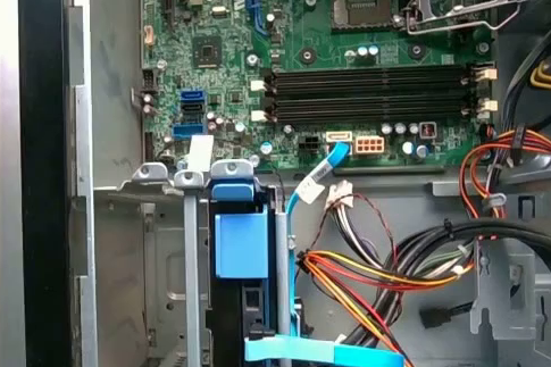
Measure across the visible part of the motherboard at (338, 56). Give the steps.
Physical size ≈ 24.4 cm
Edges: (143, 56), (491, 56)
Size in the image = 491 - 143 = 348 px
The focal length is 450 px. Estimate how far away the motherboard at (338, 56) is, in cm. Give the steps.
Depth = focal length × physical size / size in the image = 450 × 24.4 / 348 = 31.6 cm
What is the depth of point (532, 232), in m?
0.235
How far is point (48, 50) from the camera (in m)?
0.173
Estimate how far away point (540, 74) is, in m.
0.273
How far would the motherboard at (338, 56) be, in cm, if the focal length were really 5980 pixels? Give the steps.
Depth = focal length × physical size / size in the image = 5980 × 24.4 / 348 = 419.3 cm
